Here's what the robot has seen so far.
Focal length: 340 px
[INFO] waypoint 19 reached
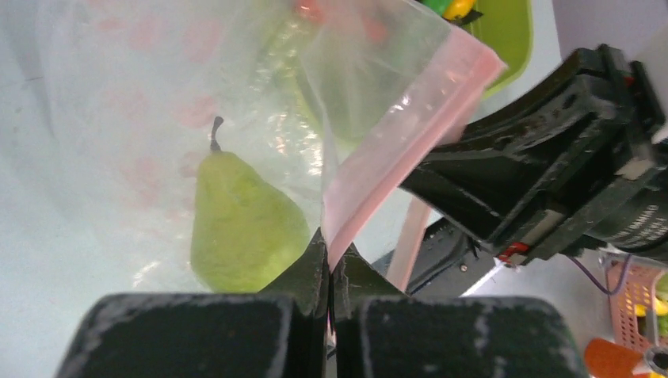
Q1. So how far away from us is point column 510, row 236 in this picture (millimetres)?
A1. approximately 180 millimeters

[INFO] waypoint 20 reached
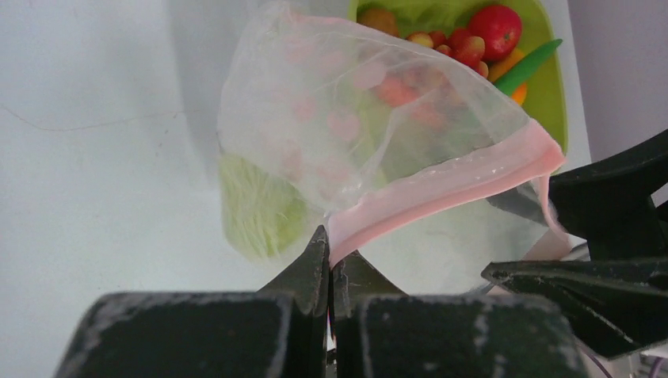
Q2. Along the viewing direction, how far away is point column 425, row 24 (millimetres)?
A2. approximately 488 millimeters

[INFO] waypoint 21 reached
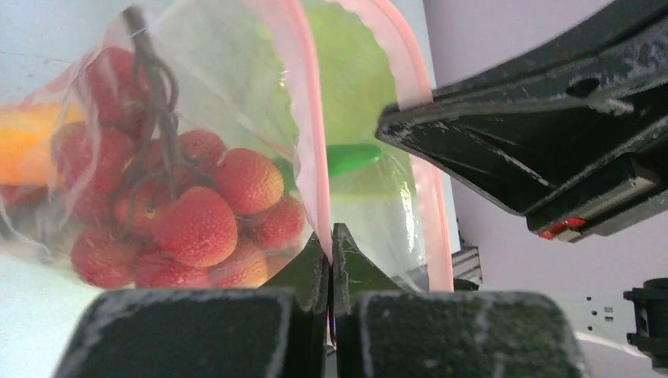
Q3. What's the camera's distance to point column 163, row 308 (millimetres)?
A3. approximately 34 millimeters

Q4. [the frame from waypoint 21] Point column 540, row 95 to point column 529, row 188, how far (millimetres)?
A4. approximately 47 millimeters

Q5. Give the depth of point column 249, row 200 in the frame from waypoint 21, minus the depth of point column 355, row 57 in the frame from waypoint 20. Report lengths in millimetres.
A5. -154 millimeters

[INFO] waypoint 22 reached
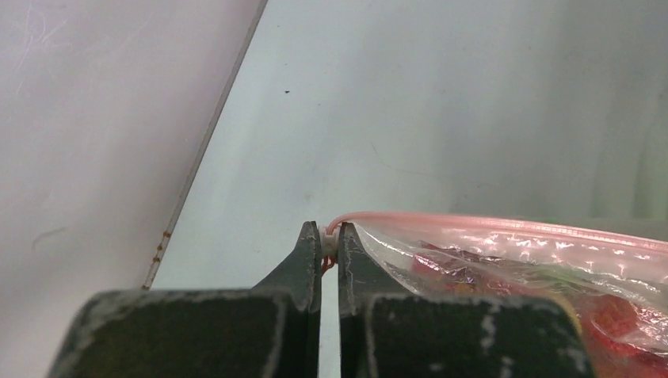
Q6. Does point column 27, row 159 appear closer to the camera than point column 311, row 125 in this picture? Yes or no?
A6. yes

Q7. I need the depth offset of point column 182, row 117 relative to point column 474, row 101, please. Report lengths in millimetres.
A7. approximately 80 millimeters

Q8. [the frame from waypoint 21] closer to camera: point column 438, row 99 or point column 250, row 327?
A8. point column 250, row 327

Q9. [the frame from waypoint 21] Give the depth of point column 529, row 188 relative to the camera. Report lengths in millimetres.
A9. approximately 149 millimeters

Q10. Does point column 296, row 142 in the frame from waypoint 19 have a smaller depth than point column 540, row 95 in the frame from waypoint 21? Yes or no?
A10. no

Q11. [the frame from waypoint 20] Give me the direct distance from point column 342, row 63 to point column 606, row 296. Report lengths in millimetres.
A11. approximately 241 millimeters

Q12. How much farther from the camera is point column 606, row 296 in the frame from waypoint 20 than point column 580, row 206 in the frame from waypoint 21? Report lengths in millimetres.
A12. 40 millimeters

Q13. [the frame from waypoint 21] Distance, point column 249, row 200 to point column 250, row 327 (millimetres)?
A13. approximately 106 millimeters

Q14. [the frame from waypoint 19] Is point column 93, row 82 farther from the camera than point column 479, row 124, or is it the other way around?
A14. point column 93, row 82

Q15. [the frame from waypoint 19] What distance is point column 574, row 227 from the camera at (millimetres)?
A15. approximately 158 millimeters

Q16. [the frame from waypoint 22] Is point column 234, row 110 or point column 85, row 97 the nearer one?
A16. point column 85, row 97

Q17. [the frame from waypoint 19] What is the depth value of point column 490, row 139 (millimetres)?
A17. approximately 174 millimeters

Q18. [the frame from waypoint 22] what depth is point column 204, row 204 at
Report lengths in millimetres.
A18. approximately 463 millimeters

